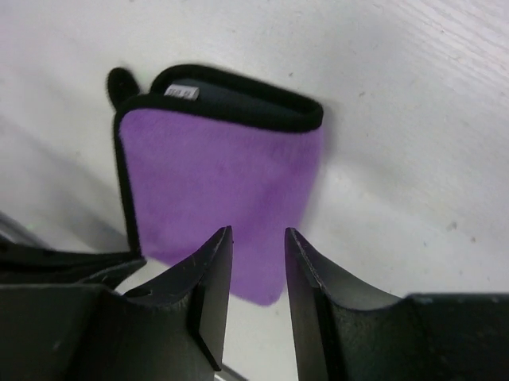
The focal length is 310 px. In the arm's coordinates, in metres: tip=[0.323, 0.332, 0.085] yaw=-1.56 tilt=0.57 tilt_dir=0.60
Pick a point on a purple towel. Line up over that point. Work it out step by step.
Purple towel: at (205, 174)
Where the gripper would land: (293, 183)
Gap right in the image: about -0.063 m
Gap up in the image: about 0.001 m
Image right, in the arm's axes = (cos(yaw), sin(yaw)) = (cos(-1.56), sin(-1.56)) = (0.011, -1.000)
Image up, in the arm's axes = (-sin(yaw), cos(yaw)) = (1.000, 0.011)
Move = gap right * image right + gap up * image up = -0.063 * (0.011, -1.000) + 0.001 * (1.000, 0.011) = (0.000, 0.063) m
New position = tip + move = (0.323, 0.332) + (0.000, 0.063) = (0.323, 0.395) m
Length of the move = sqrt(0.000^2 + 0.063^2) = 0.063 m
Lined up to begin with (within 0.02 m)? 0.063 >= 0.02, so no
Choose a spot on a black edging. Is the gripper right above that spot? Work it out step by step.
Black edging: at (308, 122)
Where the gripper would land: (293, 183)
Gap right in the image: about 0.008 m
Gap up in the image: about 0.042 m
Image right, in the arm's axes = (cos(yaw), sin(yaw)) = (cos(-1.56), sin(-1.56)) = (0.011, -1.000)
Image up, in the arm's axes = (-sin(yaw), cos(yaw)) = (1.000, 0.011)
Move = gap right * image right + gap up * image up = 0.008 * (0.011, -1.000) + 0.042 * (1.000, 0.011) = (0.042, -0.008) m
New position = tip + move = (0.323, 0.332) + (0.042, -0.008) = (0.365, 0.324) m
Length of the move = sqrt(0.042^2 + (-0.008)^2) = 0.043 m
Lined up (within 0.02 m)? 0.043 >= 0.02, so no
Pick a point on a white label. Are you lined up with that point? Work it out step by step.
White label: at (189, 93)
Where the gripper would land: (293, 183)
Gap right in the image: about -0.074 m
Gap up in the image: about 0.056 m
Image right, in the arm's axes = (cos(yaw), sin(yaw)) = (cos(-1.56), sin(-1.56)) = (0.011, -1.000)
Image up, in the arm's axes = (-sin(yaw), cos(yaw)) = (1.000, 0.011)
Move = gap right * image right + gap up * image up = -0.074 * (0.011, -1.000) + 0.056 * (1.000, 0.011) = (0.055, 0.075) m
New position = tip + move = (0.323, 0.332) + (0.055, 0.075) = (0.378, 0.407) m
Length of the move = sqrt(0.055^2 + 0.075^2) = 0.093 m
Lined up (within 0.02 m)? 0.093 >= 0.02, so no
